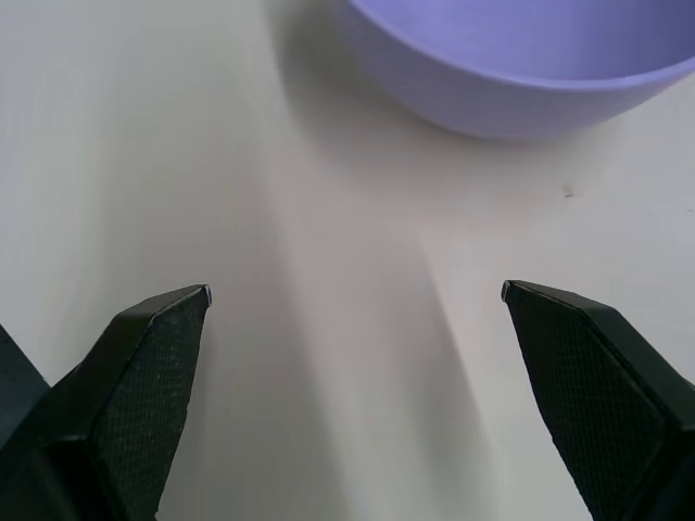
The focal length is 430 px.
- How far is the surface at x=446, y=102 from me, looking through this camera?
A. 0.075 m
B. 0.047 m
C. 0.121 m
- C.
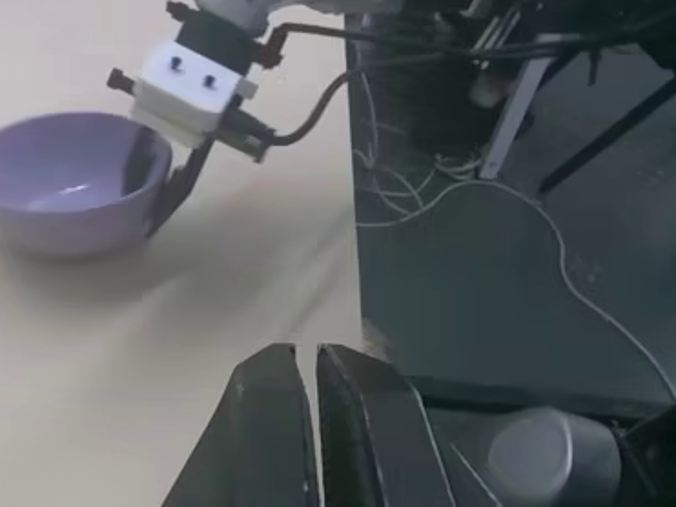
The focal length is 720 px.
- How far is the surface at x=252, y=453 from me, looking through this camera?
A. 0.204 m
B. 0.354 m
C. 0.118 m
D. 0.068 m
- D.
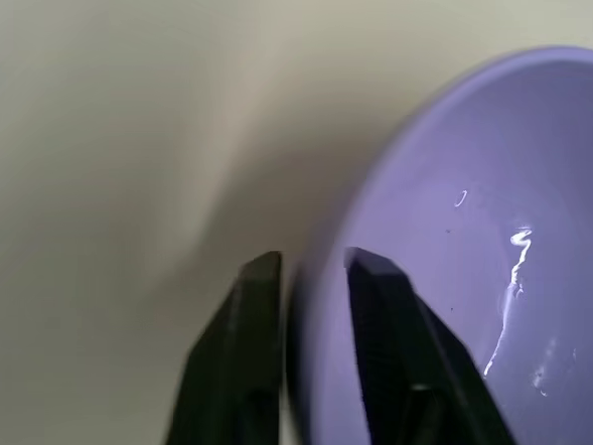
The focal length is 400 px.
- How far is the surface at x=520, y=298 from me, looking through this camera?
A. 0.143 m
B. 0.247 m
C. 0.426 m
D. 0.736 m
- A.
